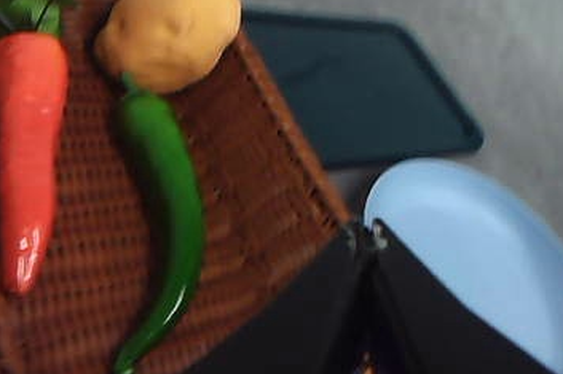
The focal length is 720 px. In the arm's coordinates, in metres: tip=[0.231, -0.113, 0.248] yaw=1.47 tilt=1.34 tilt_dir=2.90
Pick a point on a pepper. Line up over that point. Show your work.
Pepper: pixel (165, 217)
Spot straight below the gripper: below the picture
Error right in the picture: about -0.005 m
Error up in the picture: about 0.181 m
Picture right, in the arm's axes = (cos(yaw), sin(yaw)) = (cos(1.47), sin(1.47)) = (0.101, 0.995)
Picture up, in the arm's axes = (-sin(yaw), cos(yaw)) = (-0.995, 0.101)
Move = error right * picture right + error up * picture up = -0.005 * (0.101, 0.995) + 0.181 * (-0.995, 0.101) = (-0.181, 0.013) m
New position = tip + move = (0.231, -0.113) + (-0.181, 0.013) = (0.050, -0.100) m
Distance to move = sqrt((-0.181)^2 + 0.013^2) = 0.181 m
Already lined up (within 0.02 m)? 0.181 >= 0.02, so no
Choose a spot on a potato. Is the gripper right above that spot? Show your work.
Potato: pixel (171, 26)
Spot straight below the gripper: below the picture
Error right in the picture: about -0.040 m
Error up in the picture: about 0.278 m
Picture right, in the arm's axes = (cos(yaw), sin(yaw)) = (cos(1.47), sin(1.47)) = (0.101, 0.995)
Picture up, in the arm's axes = (-sin(yaw), cos(yaw)) = (-0.995, 0.101)
Move = error right * picture right + error up * picture up = -0.040 * (0.101, 0.995) + 0.278 * (-0.995, 0.101) = (-0.281, -0.012) m
New position = tip + move = (0.231, -0.113) + (-0.281, -0.012) = (-0.050, -0.125) m
Distance to move = sqrt((-0.281)^2 + (-0.012)^2) = 0.281 m
Lined up (within 0.02 m)? 0.281 >= 0.02, so no
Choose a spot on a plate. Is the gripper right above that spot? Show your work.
Plate: pixel (498, 264)
Spot straight below the gripper: below the picture
Error right in the picture: about 0.248 m
Error up in the picture: about 0.285 m
Picture right, in the arm's axes = (cos(yaw), sin(yaw)) = (cos(1.47), sin(1.47)) = (0.101, 0.995)
Picture up, in the arm's axes = (-sin(yaw), cos(yaw)) = (-0.995, 0.101)
Move = error right * picture right + error up * picture up = 0.248 * (0.101, 0.995) + 0.285 * (-0.995, 0.101) = (-0.259, 0.276) m
New position = tip + move = (0.231, -0.113) + (-0.259, 0.276) = (-0.028, 0.163) m
Distance to move = sqrt((-0.259)^2 + 0.276^2) = 0.378 m
Lined up (within 0.02 m)? 0.378 >= 0.02, so no
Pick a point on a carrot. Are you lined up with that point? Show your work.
Carrot: pixel (24, 153)
Spot straight below the gripper: below the picture
Error right in the picture: about -0.077 m
Error up in the picture: about 0.179 m
Picture right, in the arm's axes = (cos(yaw), sin(yaw)) = (cos(1.47), sin(1.47)) = (0.101, 0.995)
Picture up, in the arm's axes = (-sin(yaw), cos(yaw)) = (-0.995, 0.101)
Move = error right * picture right + error up * picture up = -0.077 * (0.101, 0.995) + 0.179 * (-0.995, 0.101) = (-0.186, -0.059) m
New position = tip + move = (0.231, -0.113) + (-0.186, -0.059) = (0.045, -0.172) m
Distance to move = sqrt((-0.186)^2 + (-0.059)^2) = 0.195 m
Lined up (within 0.02 m)? 0.195 >= 0.02, so no
